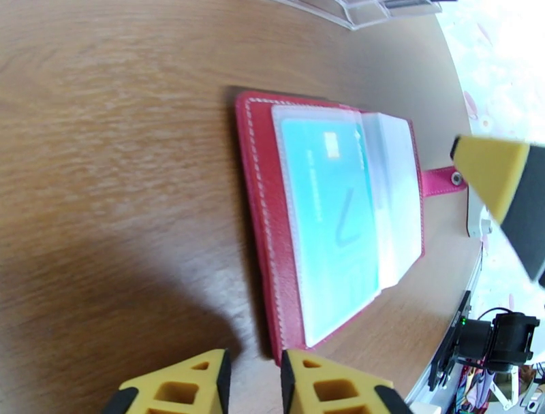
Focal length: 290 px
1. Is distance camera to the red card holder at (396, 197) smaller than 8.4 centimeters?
No.
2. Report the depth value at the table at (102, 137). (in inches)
2.7
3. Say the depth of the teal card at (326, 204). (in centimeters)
11.1
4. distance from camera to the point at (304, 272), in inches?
4.1
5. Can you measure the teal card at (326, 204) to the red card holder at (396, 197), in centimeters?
6.5
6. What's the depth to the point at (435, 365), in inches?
10.2
